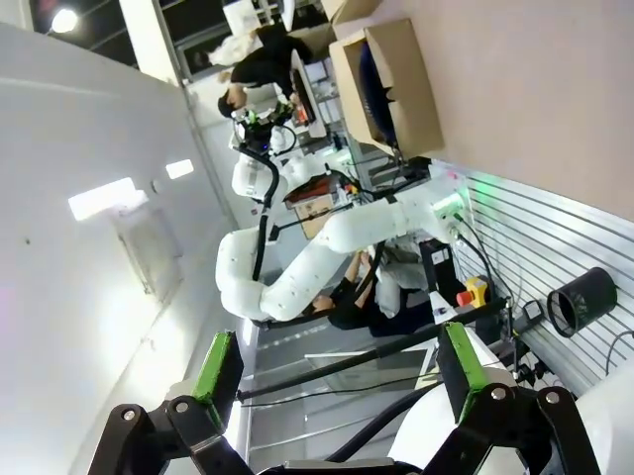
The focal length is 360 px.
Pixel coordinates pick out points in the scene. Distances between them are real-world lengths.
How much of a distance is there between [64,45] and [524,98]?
3.29 m

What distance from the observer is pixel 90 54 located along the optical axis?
8.344ft

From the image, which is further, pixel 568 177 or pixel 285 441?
pixel 285 441

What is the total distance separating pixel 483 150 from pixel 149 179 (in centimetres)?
351.5

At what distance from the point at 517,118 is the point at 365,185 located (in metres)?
1.98

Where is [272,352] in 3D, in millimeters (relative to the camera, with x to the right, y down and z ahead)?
(-517, 1263, 4121)

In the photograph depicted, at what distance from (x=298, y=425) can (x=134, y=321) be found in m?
1.96

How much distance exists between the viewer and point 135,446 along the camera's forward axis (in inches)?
3.07

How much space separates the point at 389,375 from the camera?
3.70m

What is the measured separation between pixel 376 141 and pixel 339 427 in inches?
124.53

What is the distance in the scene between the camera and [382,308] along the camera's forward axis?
286.0 cm

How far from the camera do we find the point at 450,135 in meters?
0.57

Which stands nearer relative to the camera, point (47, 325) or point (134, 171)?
point (47, 325)

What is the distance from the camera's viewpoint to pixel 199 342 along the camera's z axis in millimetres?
3348

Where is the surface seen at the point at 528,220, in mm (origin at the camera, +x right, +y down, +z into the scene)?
(428, -53, 640)

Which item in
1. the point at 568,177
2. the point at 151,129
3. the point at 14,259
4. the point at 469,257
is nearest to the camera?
the point at 568,177

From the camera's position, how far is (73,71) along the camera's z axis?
88.39 inches

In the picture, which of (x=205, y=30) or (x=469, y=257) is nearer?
(x=469, y=257)

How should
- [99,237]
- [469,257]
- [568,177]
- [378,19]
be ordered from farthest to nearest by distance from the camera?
[99,237]
[469,257]
[378,19]
[568,177]

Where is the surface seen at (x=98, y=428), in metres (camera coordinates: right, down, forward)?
(-1.235, 1.036, 1.589)

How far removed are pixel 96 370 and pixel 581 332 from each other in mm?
2285

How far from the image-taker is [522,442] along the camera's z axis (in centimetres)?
8.0

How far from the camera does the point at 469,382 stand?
100 millimetres
